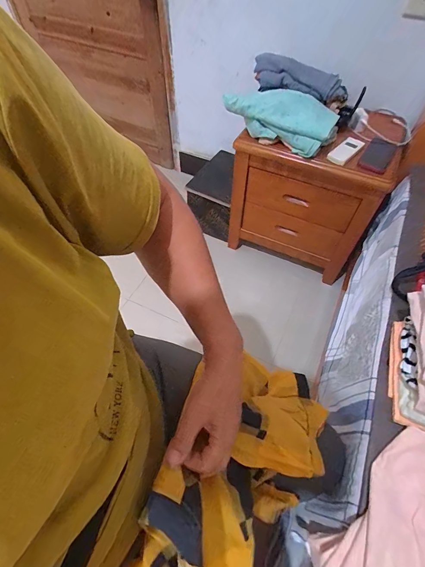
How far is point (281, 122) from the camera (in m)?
0.845
